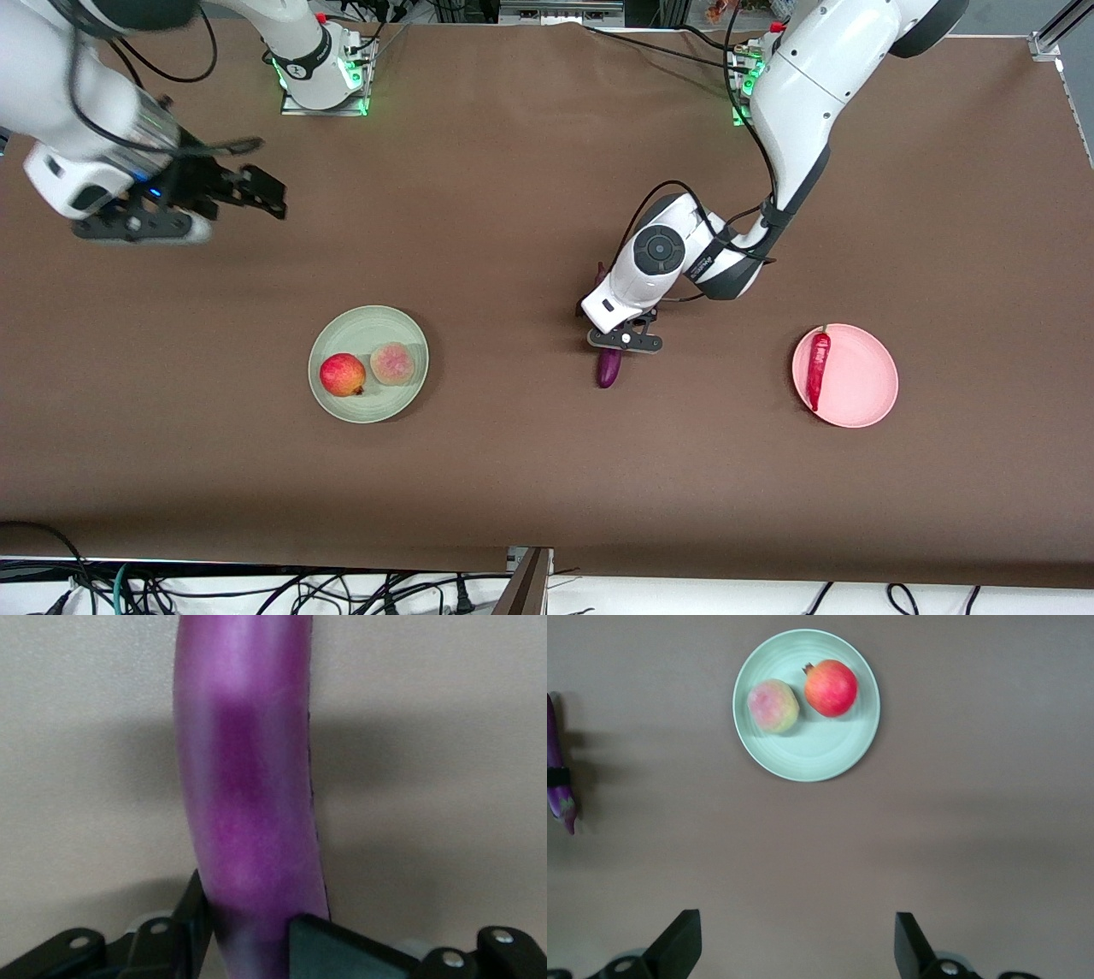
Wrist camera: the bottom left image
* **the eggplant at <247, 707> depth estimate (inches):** 3.9
